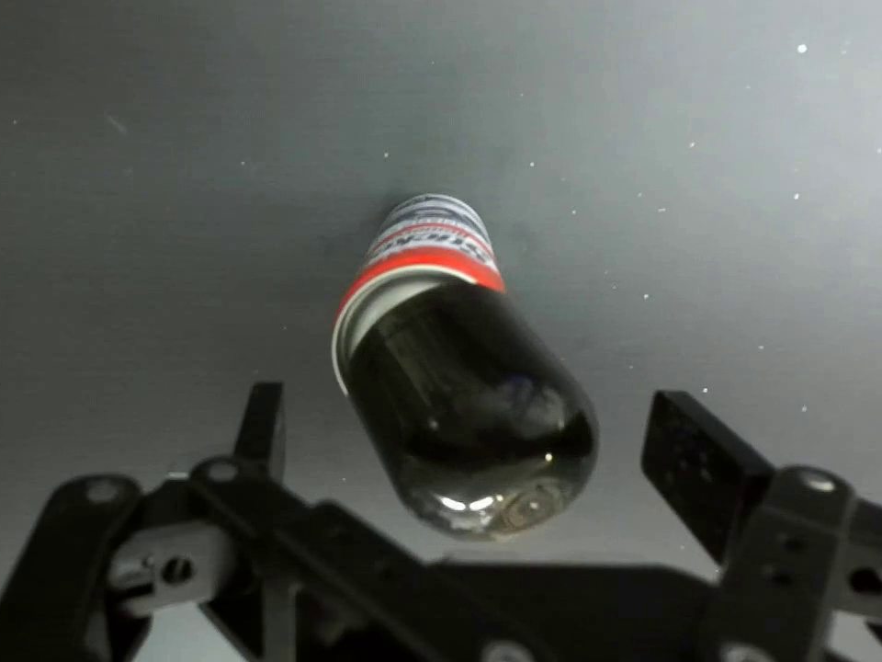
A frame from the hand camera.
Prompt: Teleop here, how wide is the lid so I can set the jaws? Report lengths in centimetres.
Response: 4.7 centimeters.

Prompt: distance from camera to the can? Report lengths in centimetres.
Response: 20.4 centimeters.

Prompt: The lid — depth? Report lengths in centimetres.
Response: 14.4 centimeters.

